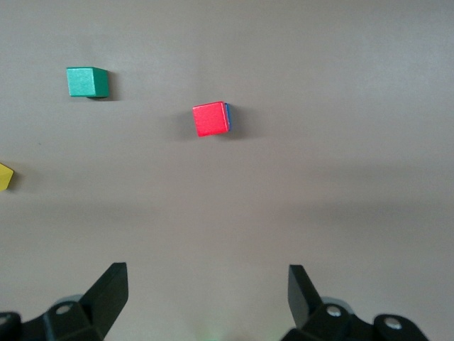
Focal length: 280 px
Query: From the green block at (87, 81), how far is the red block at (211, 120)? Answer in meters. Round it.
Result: About 0.23 meters.
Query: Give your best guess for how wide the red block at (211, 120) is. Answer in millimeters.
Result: About 56 millimeters.
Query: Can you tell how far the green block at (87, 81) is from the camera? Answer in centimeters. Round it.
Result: About 48 centimeters.
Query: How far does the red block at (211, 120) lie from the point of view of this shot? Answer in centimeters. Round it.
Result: About 45 centimeters.
